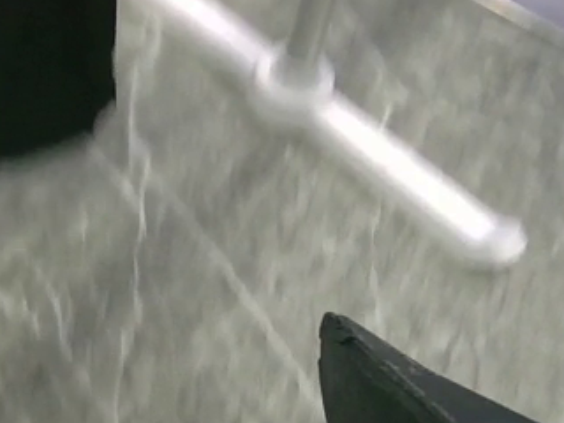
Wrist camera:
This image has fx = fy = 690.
The camera is separated from the surface at [81, 263] by 384 mm.
The distance from the surface at [237, 57] to the surface at [286, 78] is 48 mm.
Of the surface at [321, 140] and the surface at [108, 247], the one in front from the camera's view is the surface at [108, 247].
The distance of the surface at [453, 163] from the surface at [108, 247] is about 261 mm.
